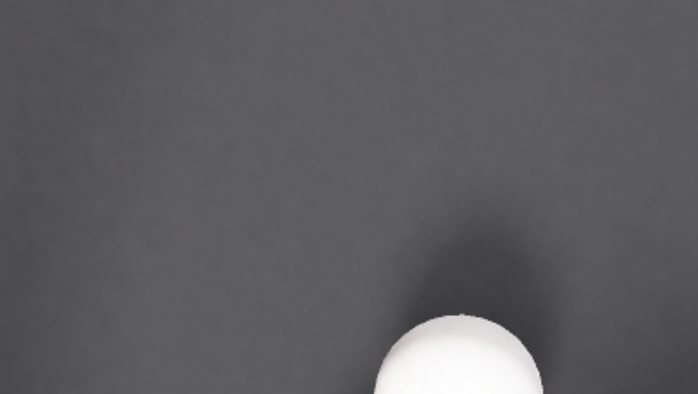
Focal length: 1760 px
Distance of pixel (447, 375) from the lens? 578 millimeters
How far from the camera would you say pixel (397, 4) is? 683 millimeters
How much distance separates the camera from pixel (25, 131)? 680 millimeters
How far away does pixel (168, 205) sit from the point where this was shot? 666 millimeters
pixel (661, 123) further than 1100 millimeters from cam no
